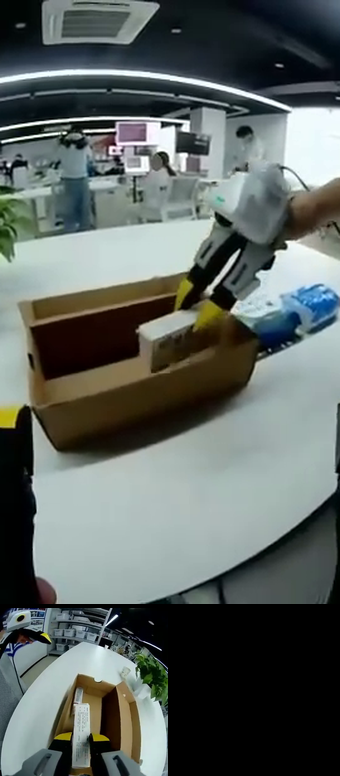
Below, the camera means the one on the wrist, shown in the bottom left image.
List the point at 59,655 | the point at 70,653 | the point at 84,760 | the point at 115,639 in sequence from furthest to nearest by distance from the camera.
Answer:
the point at 115,639, the point at 59,655, the point at 70,653, the point at 84,760

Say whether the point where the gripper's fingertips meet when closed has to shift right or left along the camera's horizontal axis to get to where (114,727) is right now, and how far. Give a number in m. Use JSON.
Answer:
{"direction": "right", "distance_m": 0.083}

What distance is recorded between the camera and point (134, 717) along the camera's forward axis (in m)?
0.264

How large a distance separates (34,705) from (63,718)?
0.139 m

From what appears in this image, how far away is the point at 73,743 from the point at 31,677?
1711 mm

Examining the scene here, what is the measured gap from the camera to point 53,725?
8.12 inches

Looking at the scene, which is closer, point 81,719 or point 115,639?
point 81,719

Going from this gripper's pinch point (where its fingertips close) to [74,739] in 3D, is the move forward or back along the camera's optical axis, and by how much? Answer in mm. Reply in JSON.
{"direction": "back", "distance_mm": 30}

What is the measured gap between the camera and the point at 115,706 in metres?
0.225

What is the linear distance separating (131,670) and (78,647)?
738 millimetres

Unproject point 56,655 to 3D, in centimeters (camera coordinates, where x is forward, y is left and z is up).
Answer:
(212.9, 90.7, 123.1)

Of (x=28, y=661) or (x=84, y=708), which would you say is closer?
(x=84, y=708)

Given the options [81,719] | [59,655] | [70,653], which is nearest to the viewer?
[81,719]

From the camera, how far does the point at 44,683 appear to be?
1.018 feet

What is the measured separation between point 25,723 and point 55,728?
114 millimetres

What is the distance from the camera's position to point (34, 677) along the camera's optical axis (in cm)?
131.4

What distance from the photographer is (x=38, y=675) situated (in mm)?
1377

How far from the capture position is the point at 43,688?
0.289 meters

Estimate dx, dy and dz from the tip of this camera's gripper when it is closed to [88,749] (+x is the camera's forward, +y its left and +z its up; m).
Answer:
(-0.038, 0.000, -0.017)

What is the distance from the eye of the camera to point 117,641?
438.2 cm

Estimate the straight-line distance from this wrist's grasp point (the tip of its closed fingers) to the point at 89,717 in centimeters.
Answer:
2.2

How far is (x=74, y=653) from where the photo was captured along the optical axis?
0.610 meters

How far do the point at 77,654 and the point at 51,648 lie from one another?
2059 millimetres

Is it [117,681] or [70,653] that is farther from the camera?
[70,653]

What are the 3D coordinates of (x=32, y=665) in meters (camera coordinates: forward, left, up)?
(1.515, 1.335, 0.747)

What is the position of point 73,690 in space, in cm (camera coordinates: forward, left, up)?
(26.7, 3.7, 0.5)

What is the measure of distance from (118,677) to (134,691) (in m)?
0.158
